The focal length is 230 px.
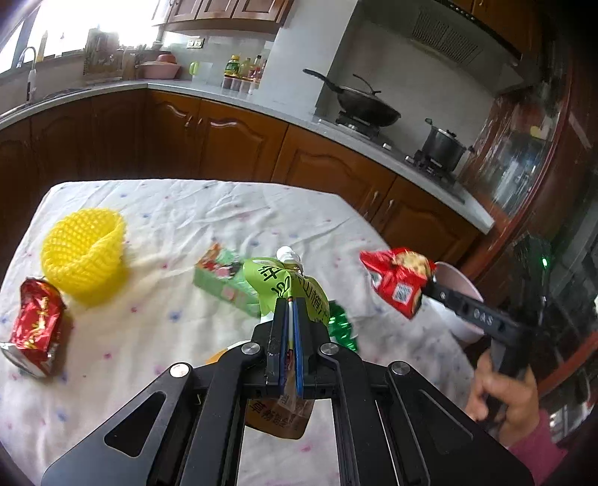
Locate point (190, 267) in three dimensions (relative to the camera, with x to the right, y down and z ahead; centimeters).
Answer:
(-11.8, 2.6, 25.9)

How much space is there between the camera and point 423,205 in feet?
2.53

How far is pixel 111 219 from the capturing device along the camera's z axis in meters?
0.21

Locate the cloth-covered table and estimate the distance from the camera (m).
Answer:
(209, 209), 0.354 m

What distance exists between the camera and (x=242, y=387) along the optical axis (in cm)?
6.2

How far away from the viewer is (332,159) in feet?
2.68

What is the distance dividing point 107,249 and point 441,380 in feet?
1.41

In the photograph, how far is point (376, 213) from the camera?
2.835 ft

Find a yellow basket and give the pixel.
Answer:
[84, 252]

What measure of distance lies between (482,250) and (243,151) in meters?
1.12

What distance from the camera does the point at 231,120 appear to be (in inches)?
34.03

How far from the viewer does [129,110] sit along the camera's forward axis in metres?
0.87

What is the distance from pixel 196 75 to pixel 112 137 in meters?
0.67

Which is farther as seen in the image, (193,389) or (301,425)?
(301,425)

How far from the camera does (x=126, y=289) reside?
203 millimetres

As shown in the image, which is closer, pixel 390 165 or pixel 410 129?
pixel 390 165

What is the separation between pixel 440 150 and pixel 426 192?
1.003 feet

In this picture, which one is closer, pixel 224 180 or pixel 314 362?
pixel 314 362

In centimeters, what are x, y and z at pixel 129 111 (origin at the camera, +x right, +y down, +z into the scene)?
(-86.3, -72.8, 87.4)
